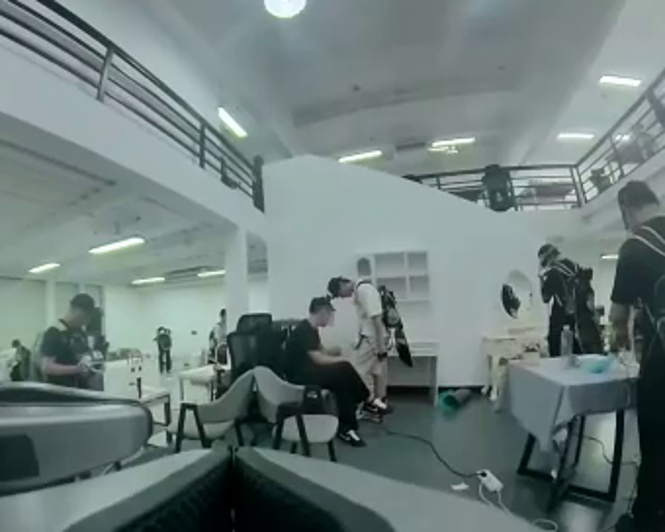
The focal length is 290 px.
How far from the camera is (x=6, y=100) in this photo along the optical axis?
103.2 cm

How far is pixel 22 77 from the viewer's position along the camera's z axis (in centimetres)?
111.0

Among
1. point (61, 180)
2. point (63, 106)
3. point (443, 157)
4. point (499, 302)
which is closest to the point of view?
point (63, 106)

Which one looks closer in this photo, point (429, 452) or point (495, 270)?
point (429, 452)

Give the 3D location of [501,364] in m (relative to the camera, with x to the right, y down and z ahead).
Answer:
(2.371, 1.257, 3.940)

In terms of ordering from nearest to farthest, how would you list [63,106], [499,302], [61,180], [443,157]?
[63,106]
[61,180]
[499,302]
[443,157]

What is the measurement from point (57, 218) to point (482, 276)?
613.4cm

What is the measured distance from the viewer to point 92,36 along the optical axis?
6.017 ft

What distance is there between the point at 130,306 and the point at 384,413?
5.590 meters

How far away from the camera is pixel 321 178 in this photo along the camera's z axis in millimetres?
5025

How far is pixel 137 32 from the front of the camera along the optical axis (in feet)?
9.222

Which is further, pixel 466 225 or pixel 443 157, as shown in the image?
pixel 443 157

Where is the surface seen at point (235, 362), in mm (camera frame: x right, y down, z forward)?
(-872, 912, 2567)

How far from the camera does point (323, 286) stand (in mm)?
4655

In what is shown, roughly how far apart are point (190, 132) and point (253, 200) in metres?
1.791

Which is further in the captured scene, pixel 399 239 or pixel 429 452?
pixel 399 239

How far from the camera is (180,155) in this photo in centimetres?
285.2

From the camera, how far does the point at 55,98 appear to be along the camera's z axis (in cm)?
139.0

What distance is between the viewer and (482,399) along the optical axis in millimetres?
3828

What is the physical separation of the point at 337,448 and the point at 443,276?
2.912 metres

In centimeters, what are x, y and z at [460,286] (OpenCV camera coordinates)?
(186.9, 26.9, 442.7)

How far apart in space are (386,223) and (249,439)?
3546 millimetres

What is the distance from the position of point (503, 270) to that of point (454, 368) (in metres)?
1.605
